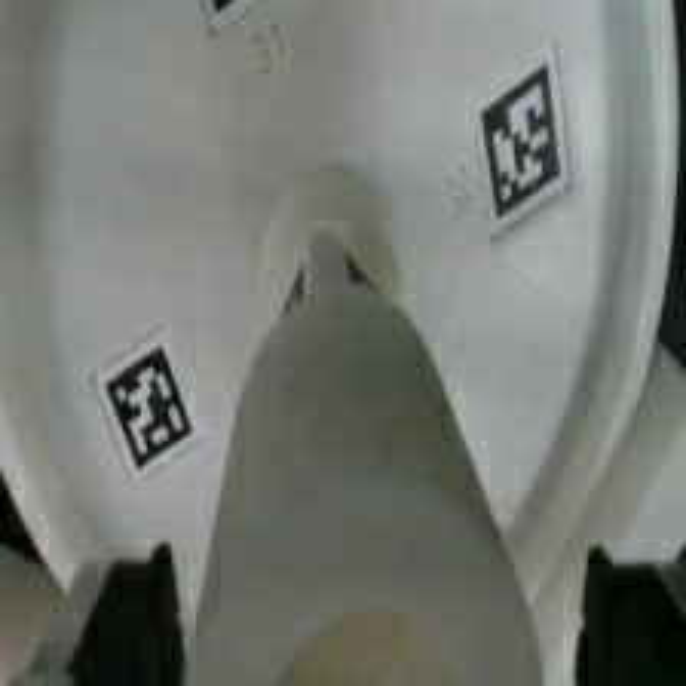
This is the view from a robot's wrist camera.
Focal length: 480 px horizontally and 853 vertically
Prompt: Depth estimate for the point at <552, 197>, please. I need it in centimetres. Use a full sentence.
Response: The depth of the point at <552, 197> is 14.7 cm.

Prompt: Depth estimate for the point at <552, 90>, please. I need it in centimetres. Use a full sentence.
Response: The depth of the point at <552, 90> is 13.9 cm.

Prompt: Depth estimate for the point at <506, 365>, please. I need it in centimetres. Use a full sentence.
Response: The depth of the point at <506, 365> is 16.1 cm.

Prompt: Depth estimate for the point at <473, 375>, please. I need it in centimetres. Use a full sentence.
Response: The depth of the point at <473, 375> is 16.1 cm.

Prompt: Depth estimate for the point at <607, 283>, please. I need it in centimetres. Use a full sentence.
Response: The depth of the point at <607, 283> is 15.4 cm.

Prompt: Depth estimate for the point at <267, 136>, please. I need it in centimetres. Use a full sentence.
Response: The depth of the point at <267, 136> is 13.6 cm.

